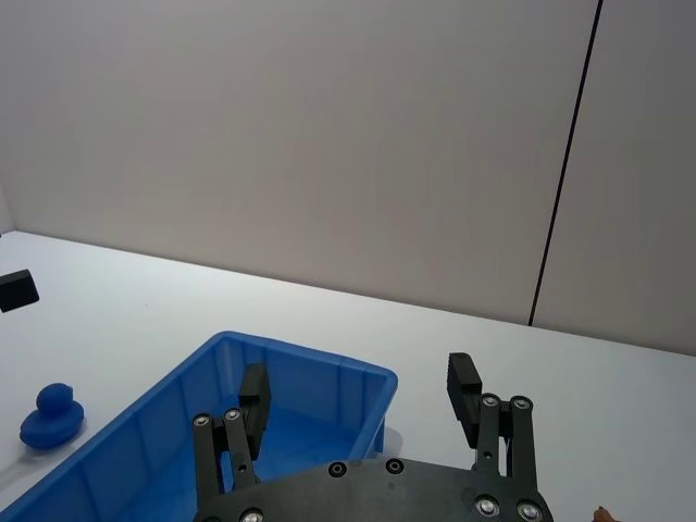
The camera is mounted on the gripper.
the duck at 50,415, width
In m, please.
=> 0.041 meters
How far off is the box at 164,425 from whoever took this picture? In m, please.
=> 0.342 meters
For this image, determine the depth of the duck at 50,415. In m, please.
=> 0.368 meters
